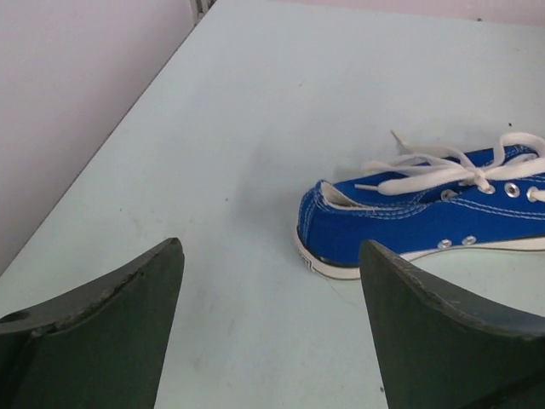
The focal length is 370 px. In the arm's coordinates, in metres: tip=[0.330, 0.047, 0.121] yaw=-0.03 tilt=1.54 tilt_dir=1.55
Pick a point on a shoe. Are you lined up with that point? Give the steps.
Shoe: at (531, 195)
Going straight down, the gripper lands at: (279, 338)
Error right in the image ≈ 0.164 m
Error up in the image ≈ 0.068 m
Image right, in the arm's axes = (cos(yaw), sin(yaw)) = (cos(-0.03), sin(-0.03)) = (1.000, -0.030)
Image up, in the arm's axes = (-sin(yaw), cos(yaw)) = (0.030, 1.000)
Move = error right · image right + error up · image up = 0.164 · (1.000, -0.030) + 0.068 · (0.030, 1.000) = (0.166, 0.063) m
Goal = tip + move = (0.330, 0.047) + (0.166, 0.063) = (0.496, 0.110) m
Distance to move = √(0.166² + 0.063²) = 0.178 m
Lined up (within 0.02 m)? 0.178 ≥ 0.02, so no
